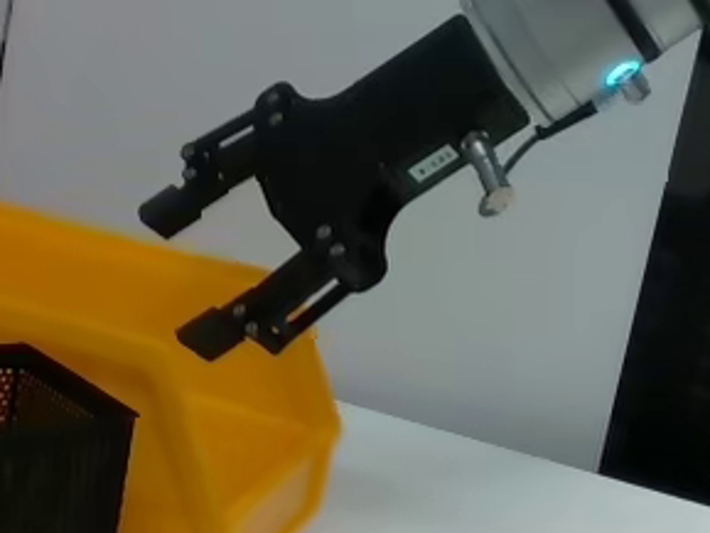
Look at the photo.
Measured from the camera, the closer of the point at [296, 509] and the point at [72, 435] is the point at [72, 435].
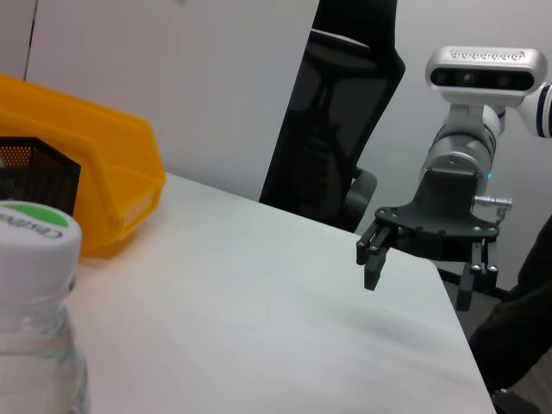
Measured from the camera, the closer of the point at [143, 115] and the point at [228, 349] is the point at [228, 349].
